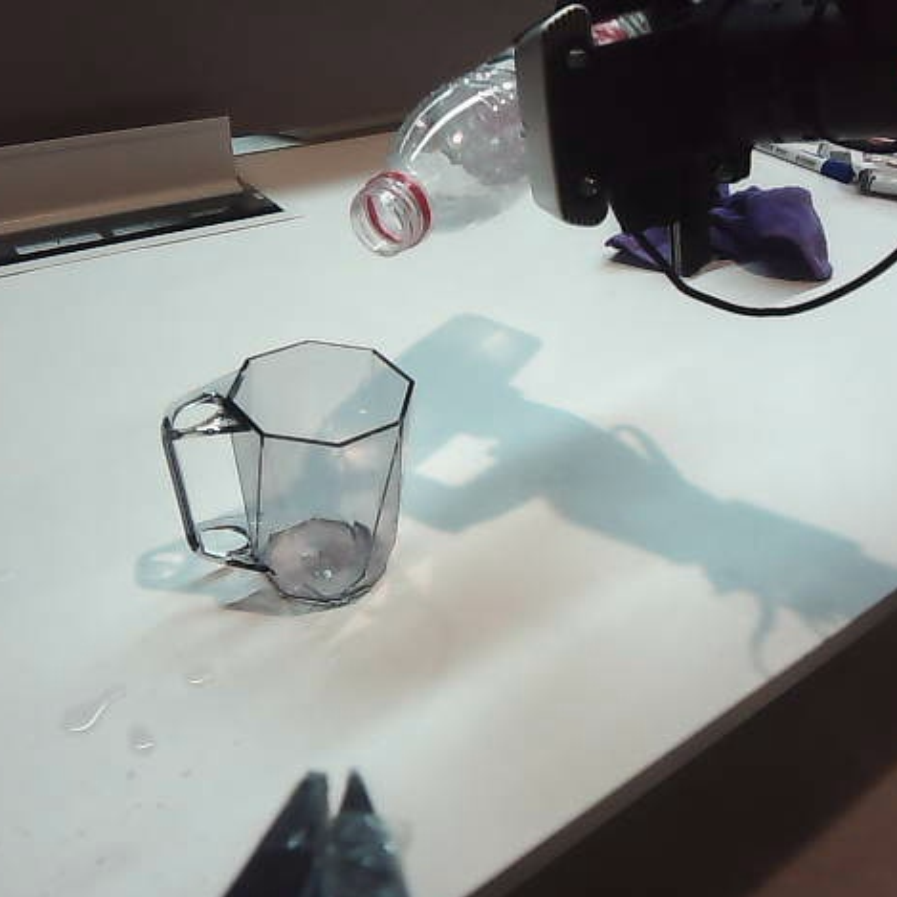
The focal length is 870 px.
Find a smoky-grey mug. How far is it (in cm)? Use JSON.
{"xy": [306, 477], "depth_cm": 35.5}
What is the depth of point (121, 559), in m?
0.43
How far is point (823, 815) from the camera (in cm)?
108.8
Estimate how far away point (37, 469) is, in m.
0.47
